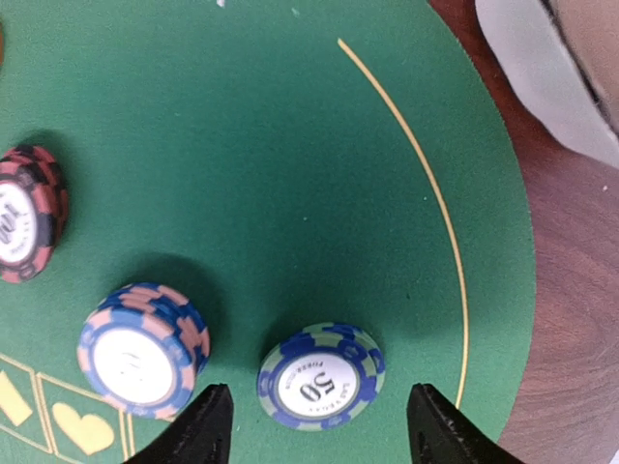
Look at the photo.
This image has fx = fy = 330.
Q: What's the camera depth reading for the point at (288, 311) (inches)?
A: The image puts the point at (288, 311) at a depth of 4.1 inches.
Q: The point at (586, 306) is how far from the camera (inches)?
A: Looking through the camera, the point at (586, 306) is about 5.1 inches away.
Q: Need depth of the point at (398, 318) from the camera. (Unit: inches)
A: The depth of the point at (398, 318) is 4.3 inches.
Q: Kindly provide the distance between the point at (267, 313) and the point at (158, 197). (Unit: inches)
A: The segment joining the point at (267, 313) and the point at (158, 197) has a length of 2.0 inches.
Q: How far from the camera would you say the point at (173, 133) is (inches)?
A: The image puts the point at (173, 133) at a depth of 3.6 inches.
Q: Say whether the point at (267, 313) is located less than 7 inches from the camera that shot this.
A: yes
